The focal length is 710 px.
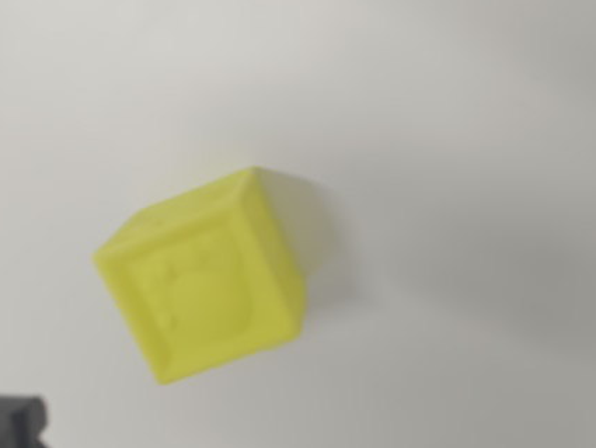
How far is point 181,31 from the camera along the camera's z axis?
10.51 inches

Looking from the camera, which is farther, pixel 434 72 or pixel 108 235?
pixel 108 235

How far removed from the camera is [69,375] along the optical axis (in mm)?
307

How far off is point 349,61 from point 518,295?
0.385ft

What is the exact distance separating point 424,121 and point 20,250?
0.169 m

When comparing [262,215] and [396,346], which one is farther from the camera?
[396,346]

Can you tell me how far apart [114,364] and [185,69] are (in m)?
0.128

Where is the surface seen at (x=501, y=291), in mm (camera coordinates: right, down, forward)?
(84, 28, 289)

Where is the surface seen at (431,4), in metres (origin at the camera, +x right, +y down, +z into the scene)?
(0.049, -0.080, 0.260)

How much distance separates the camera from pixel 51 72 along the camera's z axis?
273 millimetres

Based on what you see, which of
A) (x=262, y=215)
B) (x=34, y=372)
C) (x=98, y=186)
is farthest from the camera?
(x=34, y=372)

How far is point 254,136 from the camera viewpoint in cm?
27.7

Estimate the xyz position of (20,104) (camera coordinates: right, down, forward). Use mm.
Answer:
(-105, -45, 277)

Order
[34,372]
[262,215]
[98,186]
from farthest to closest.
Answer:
[34,372] > [98,186] > [262,215]

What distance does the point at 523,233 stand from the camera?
282 millimetres

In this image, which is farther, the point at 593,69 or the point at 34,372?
the point at 34,372

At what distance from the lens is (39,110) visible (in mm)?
277

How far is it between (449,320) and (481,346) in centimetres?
1.8

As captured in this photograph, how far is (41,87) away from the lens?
0.902ft

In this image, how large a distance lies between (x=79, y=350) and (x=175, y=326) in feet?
0.255

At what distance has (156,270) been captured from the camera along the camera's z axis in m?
0.242

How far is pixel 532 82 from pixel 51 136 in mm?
185

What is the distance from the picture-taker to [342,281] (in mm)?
291
